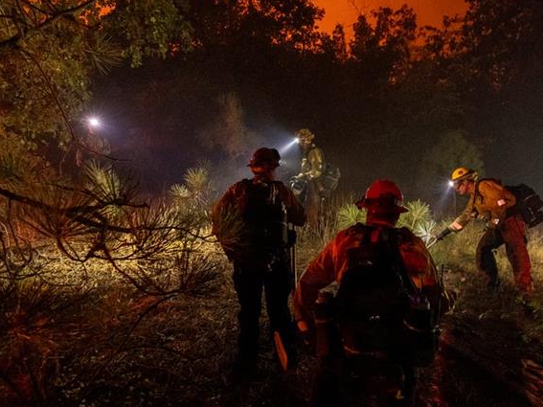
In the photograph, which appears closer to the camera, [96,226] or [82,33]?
[96,226]

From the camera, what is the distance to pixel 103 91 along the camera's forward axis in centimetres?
1420

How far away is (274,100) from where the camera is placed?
15.8m

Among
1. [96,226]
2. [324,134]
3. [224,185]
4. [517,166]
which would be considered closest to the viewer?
[96,226]

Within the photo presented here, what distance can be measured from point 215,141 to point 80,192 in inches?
503

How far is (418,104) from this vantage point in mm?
15910

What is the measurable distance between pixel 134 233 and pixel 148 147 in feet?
43.2

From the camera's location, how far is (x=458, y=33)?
20464 mm

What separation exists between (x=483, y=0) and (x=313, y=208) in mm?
18530

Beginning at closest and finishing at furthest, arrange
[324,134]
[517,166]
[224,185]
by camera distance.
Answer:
[224,185], [324,134], [517,166]

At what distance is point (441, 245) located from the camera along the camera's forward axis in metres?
8.74

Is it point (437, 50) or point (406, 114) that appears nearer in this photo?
point (406, 114)

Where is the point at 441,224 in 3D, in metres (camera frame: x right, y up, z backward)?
(5.01, -0.63, -10.47)

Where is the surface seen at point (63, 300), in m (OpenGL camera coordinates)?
(-0.81, -0.39, -1.60)

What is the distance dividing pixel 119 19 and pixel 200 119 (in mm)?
11351

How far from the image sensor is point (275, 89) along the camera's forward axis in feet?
51.7

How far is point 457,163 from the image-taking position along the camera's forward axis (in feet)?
47.0

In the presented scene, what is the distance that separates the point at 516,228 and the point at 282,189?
15.9ft

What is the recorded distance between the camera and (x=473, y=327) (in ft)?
16.1

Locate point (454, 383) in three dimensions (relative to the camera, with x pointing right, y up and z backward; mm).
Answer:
(1859, -1822, -3455)

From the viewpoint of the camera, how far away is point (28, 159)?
84.2 inches

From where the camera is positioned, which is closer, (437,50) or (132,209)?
(132,209)

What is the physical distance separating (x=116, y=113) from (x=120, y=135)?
0.75m
